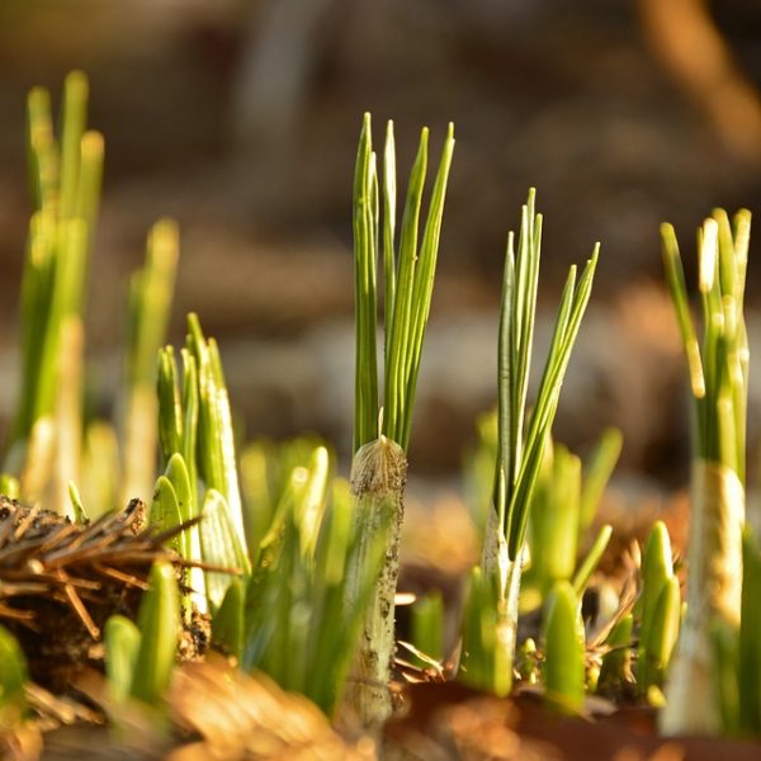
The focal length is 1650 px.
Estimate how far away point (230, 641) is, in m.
0.230
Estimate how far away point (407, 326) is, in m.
0.234
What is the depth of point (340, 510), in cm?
21.2
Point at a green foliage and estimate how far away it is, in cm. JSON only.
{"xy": [714, 476], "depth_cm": 21.6}
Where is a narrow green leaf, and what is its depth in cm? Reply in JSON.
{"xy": [653, 577], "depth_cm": 24.3}
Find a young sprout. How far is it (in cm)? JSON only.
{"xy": [398, 378], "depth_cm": 23.4}
